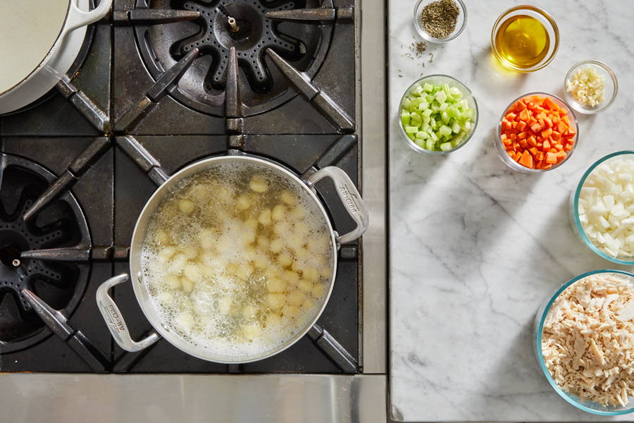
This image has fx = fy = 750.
Width-wise, the diced carrot in bowl at [537, 132] comes in at 0.095 m.
The minced garlic in bowl at [590, 87] lies at a distance from the stainless steel pot rim at [145, 294] of about 0.617 m.
A gripper closing on the diced celery in bowl at [437, 114] needs an opening of about 0.099 m.
The camera sees the small glass bowl at [515, 163] at a depth of 0.945 m.
The range from the camera to the diced carrot in bowl at [537, 132] is 0.932 m.
In reality, the stainless steel pot rim is 0.247 m wide.
